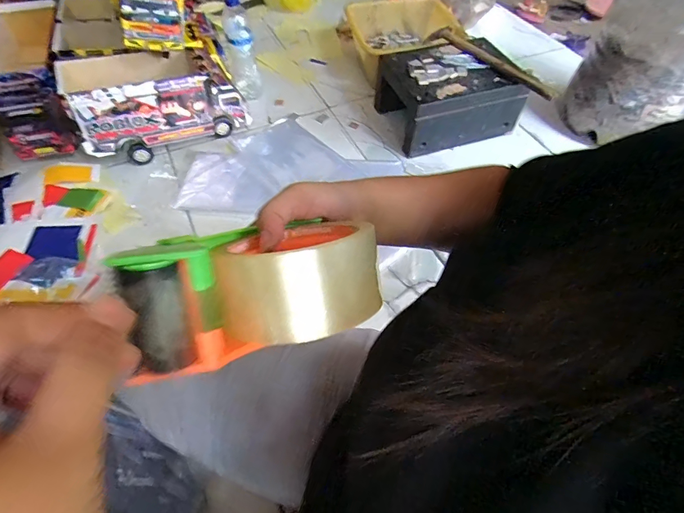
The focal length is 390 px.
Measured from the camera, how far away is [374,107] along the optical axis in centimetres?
95.7

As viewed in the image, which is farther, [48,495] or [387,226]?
[387,226]

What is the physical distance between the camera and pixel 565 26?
1.847 m

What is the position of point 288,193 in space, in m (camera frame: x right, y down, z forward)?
(-0.036, -0.042, 0.262)

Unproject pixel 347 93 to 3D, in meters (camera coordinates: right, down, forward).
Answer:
(0.014, -0.426, 1.016)

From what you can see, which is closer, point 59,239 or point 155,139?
point 59,239

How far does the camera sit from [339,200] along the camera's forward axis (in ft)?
0.928

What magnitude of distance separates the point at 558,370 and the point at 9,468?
337 mm

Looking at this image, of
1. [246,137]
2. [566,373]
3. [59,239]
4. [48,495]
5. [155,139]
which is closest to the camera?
[48,495]

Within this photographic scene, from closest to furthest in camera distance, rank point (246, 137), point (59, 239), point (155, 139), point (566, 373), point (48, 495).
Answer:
point (48, 495)
point (566, 373)
point (59, 239)
point (155, 139)
point (246, 137)

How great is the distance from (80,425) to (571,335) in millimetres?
326

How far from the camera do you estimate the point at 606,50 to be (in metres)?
0.836

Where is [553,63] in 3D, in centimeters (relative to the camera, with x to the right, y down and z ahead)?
(69.7, -63.6, 128.7)

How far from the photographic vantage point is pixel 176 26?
72.9 centimetres

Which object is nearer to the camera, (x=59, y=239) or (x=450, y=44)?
(x=59, y=239)

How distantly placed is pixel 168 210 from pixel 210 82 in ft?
0.895

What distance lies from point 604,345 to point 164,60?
2.971 feet

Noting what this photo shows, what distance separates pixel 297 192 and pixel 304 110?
0.769m

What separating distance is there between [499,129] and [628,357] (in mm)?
746

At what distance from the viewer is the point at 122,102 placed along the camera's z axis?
726 millimetres

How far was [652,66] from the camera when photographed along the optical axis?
764 millimetres

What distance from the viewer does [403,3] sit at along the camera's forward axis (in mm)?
1051

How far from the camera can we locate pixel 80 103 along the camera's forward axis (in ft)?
2.277
